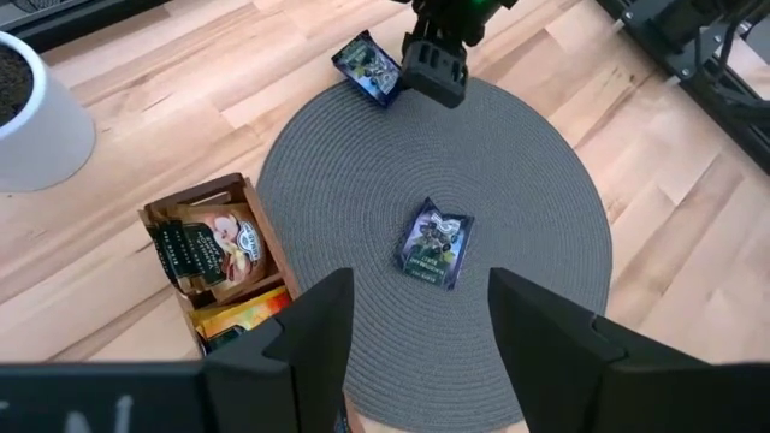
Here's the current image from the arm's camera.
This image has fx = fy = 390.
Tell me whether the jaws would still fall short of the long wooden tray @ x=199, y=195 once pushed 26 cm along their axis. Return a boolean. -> False
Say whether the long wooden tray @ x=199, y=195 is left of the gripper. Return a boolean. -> True
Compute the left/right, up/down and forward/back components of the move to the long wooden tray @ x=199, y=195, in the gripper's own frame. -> 14.5 cm to the left / 2.2 cm down / 16.8 cm forward
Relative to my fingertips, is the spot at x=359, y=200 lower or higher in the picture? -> Higher
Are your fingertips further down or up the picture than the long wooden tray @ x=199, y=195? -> Down
